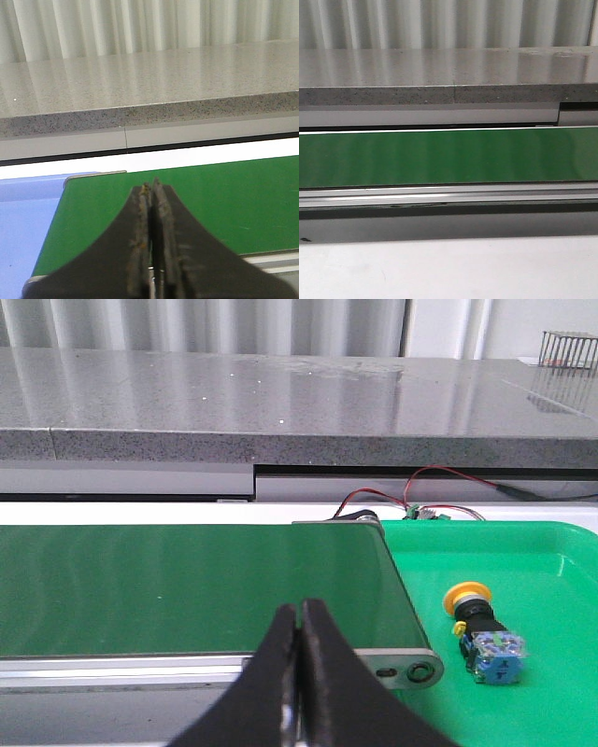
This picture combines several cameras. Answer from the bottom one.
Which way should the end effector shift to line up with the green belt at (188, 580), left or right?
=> Left
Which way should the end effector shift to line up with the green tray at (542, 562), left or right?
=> Right
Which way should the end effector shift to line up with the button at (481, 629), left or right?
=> Right
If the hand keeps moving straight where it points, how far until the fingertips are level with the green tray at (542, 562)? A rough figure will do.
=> Approx. 32 centimetres
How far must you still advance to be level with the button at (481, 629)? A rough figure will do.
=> Approx. 19 centimetres
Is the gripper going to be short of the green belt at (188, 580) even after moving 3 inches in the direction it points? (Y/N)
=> Y
